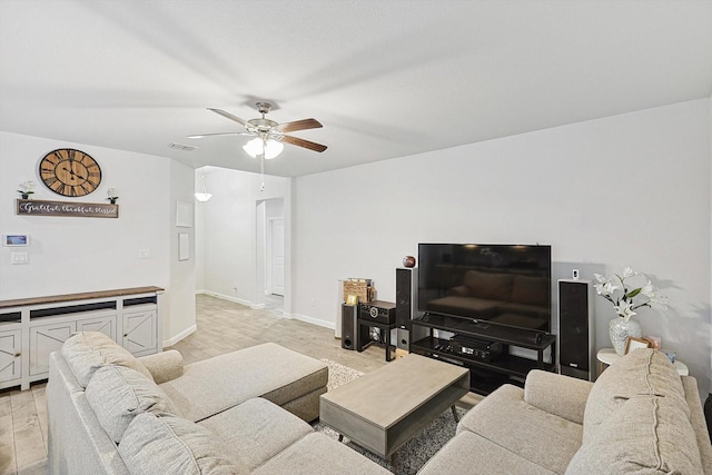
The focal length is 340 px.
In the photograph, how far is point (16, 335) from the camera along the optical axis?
10.7 feet

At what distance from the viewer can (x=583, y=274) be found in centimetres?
319

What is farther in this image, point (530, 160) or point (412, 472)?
point (530, 160)

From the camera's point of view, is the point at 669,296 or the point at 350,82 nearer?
the point at 350,82

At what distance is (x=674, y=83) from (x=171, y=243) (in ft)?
17.7

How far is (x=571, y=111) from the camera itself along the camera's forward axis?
9.51ft

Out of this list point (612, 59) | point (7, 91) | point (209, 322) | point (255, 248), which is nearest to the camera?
point (612, 59)

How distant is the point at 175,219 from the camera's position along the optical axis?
186 inches

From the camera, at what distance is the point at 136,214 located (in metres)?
4.34

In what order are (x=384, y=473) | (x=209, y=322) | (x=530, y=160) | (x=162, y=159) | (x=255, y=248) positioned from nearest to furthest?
(x=384, y=473) < (x=530, y=160) < (x=162, y=159) < (x=209, y=322) < (x=255, y=248)

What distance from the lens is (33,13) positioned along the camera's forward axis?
1.62 meters

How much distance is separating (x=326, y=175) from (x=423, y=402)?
3.99 metres

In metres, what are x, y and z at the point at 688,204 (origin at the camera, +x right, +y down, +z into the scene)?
(2.66, -0.27, 2.72)

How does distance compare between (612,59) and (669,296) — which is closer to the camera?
(612,59)

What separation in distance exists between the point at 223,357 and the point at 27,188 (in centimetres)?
290

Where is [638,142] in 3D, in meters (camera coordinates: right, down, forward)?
(2.41, -0.81, 2.91)

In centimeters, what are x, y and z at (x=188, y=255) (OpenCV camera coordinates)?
(-250, 27, 508)

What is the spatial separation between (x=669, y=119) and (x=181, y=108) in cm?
398

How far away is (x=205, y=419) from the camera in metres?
1.94

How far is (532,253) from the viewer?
3154 millimetres

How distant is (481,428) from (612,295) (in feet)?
6.79

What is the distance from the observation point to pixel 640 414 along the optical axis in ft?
4.02

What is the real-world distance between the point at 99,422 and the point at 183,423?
40 centimetres
